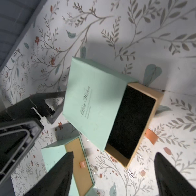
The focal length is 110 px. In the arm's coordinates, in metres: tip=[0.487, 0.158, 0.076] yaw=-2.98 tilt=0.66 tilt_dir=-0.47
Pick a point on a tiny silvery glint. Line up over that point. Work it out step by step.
Tiny silvery glint: at (130, 173)
Spot straight below the gripper: (139, 133)
Offset right in the image ≈ -0.014 m
Offset up in the image ≈ -0.063 m
Image right, in the arm's axes = (cos(yaw), sin(yaw)) = (cos(-2.98), sin(-2.98)) = (-0.987, -0.161)
Image up, in the arm's axes = (-sin(yaw), cos(yaw)) = (0.161, -0.987)
Move = offset right * image right + offset up * image up = -0.014 * (-0.987, -0.161) + (-0.063) * (0.161, -0.987) = (0.004, 0.064) m
Target = tip + move = (0.487, 0.158) + (0.004, 0.064) = (0.491, 0.222) m
Length of the move = sqrt(0.004^2 + 0.064^2) = 0.064 m
Lined up before moving (within 0.02 m)? 0.064 >= 0.02, so no
